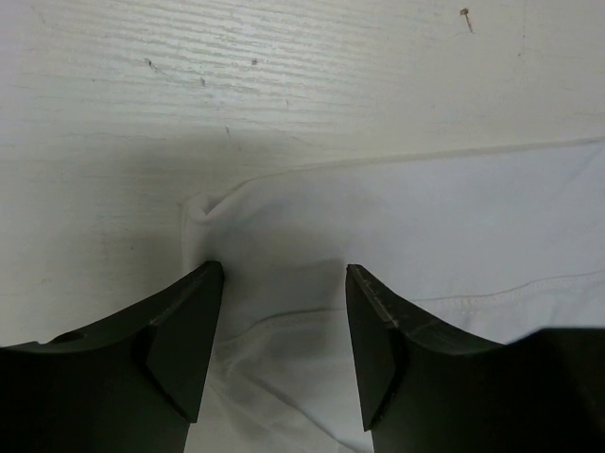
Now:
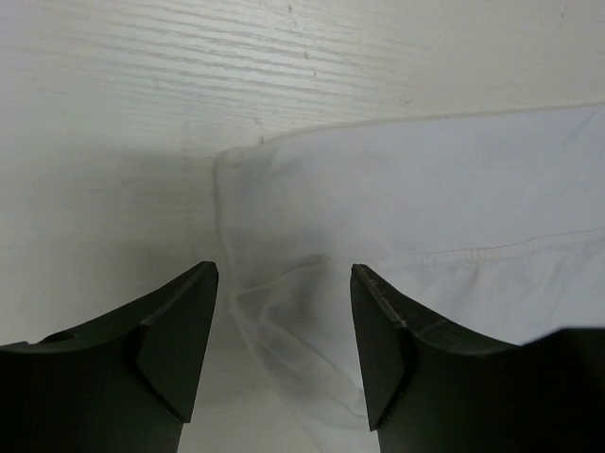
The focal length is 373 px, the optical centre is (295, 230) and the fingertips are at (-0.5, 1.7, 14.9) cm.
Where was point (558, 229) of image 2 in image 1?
[553, 274]
